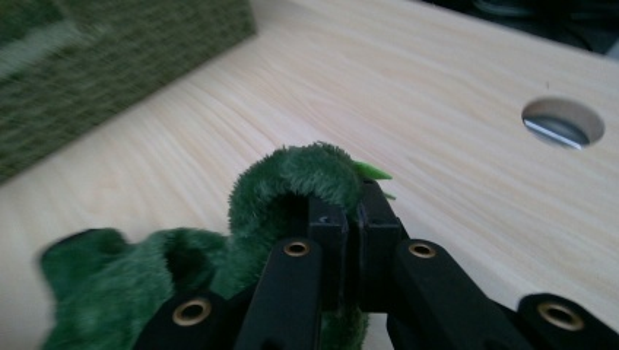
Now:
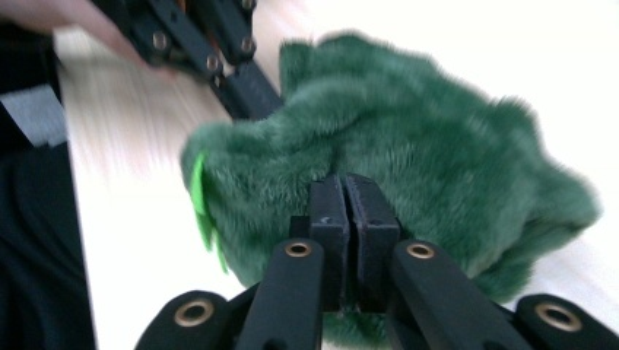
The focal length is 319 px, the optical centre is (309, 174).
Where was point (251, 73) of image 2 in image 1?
moved
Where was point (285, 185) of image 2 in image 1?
moved
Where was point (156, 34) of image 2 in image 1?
out of view
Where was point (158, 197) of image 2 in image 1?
out of view
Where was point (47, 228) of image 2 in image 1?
out of view
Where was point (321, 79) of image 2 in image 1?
moved
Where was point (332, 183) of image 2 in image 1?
moved
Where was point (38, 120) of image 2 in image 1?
out of view
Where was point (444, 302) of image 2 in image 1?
on the gripper
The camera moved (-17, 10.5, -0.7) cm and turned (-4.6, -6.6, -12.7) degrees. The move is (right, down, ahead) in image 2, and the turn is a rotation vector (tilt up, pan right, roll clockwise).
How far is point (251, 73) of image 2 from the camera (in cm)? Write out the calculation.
Match in image 1: it moved, so can't triangulate
Estimated depth ≈ 15.3 cm
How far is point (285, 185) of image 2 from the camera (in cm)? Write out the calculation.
Match in image 1: it moved, so can't triangulate
Estimated depth ≈ 9.5 cm
